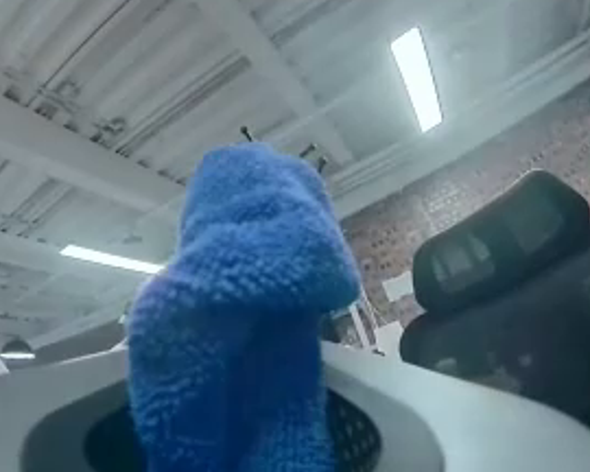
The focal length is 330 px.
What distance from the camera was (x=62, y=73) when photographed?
1.625 meters

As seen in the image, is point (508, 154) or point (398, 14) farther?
point (508, 154)

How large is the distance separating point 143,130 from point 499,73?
318.8 cm

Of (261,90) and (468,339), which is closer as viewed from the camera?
(468,339)

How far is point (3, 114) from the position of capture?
1560 millimetres

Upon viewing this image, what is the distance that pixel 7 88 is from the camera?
1.554 metres

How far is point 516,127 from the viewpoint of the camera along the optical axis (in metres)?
2.813

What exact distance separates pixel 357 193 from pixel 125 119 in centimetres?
238.3

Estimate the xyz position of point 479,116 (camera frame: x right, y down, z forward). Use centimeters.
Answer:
(172.2, -101.7, 276.2)

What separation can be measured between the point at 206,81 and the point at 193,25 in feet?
1.540

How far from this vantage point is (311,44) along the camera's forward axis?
6.704 feet

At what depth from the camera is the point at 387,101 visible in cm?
263.5

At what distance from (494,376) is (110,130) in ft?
8.683

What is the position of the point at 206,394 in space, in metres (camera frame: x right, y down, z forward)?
(-0.018, 0.034, 0.068)

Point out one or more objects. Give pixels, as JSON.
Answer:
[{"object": "bunched blue terry cloth", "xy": [234, 361]}]

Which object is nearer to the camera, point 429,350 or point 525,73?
point 429,350

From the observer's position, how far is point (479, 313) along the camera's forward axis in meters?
0.606

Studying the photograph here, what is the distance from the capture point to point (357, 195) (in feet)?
11.436
